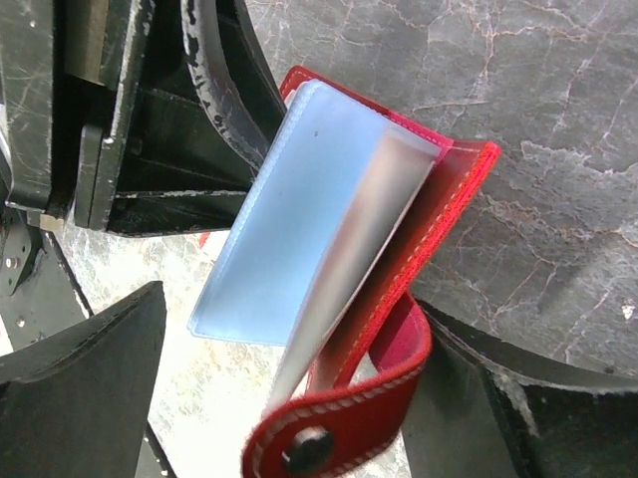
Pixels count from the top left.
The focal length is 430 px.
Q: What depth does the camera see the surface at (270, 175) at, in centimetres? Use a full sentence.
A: The camera sees the surface at (270, 175) at a depth of 12 centimetres.
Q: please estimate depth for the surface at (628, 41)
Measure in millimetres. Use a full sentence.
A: Relative to the camera, the surface at (628, 41) sits at a depth of 140 millimetres.
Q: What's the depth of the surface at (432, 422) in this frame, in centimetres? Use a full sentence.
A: Looking through the camera, the surface at (432, 422) is about 10 centimetres away.
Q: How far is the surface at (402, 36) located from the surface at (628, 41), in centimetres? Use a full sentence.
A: The real-world distance between the surface at (402, 36) and the surface at (628, 41) is approximately 8 centimetres.
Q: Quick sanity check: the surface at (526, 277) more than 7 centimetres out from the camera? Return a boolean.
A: True
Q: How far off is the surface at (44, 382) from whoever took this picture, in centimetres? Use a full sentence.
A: Relative to the camera, the surface at (44, 382) sits at a depth of 7 centimetres.
